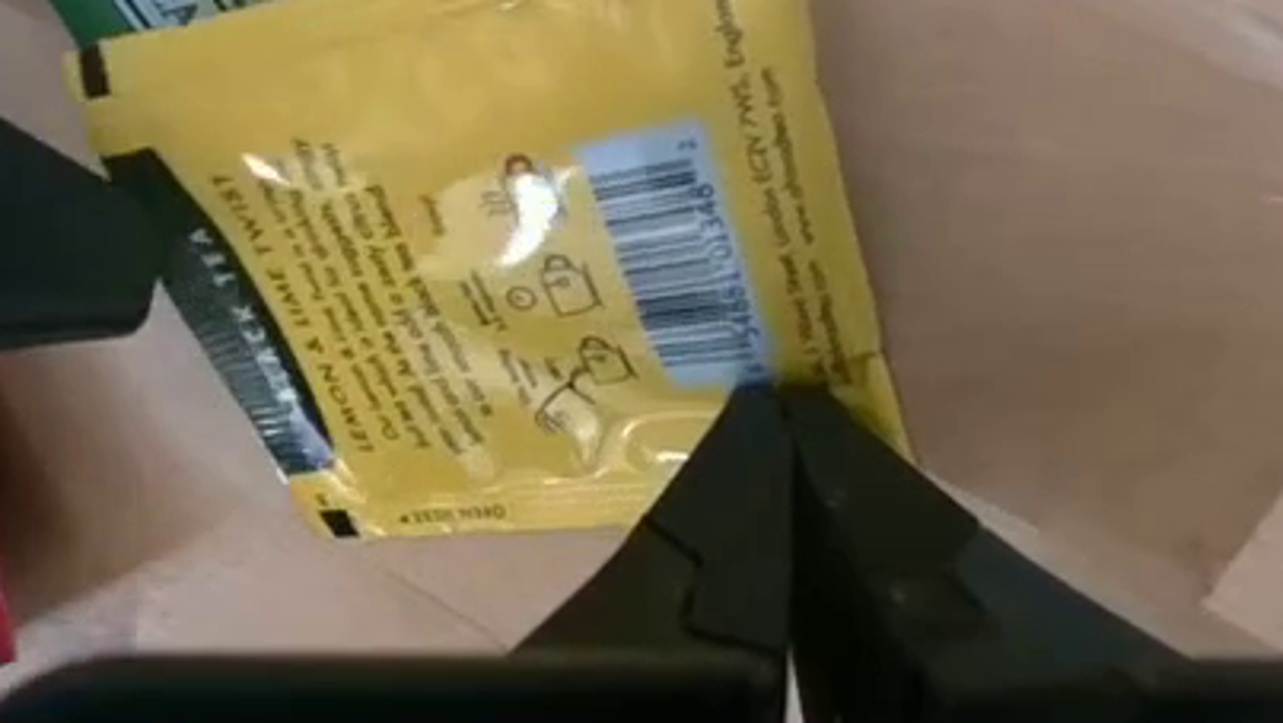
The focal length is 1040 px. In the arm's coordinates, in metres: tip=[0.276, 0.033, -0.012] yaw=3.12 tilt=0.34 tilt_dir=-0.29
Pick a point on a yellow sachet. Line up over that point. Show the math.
Yellow sachet: at (475, 160)
Going straight down, the gripper lands at: (792, 438)
Error right in the image ≈ -0.030 m
Error up in the image ≈ 0.029 m
Image right, in the arm's axes = (cos(yaw), sin(yaw)) = (cos(3.12), sin(3.12)) = (-1.000, 0.022)
Image up, in the arm's axes = (-sin(yaw), cos(yaw)) = (-0.022, -1.000)
Move = error right × image right + error up × image up = -0.030 × (-1.000, 0.022) + 0.029 × (-0.022, -1.000) = (0.029, -0.030) m
Goal = tip + move = (0.276, 0.033) + (0.029, -0.030) = (0.305, 0.003) m
Length of the move = √(0.029² + (-0.030)²) = 0.042 m
Lined up before the move (within 0.02 m)? 0.042 ≥ 0.02, so no
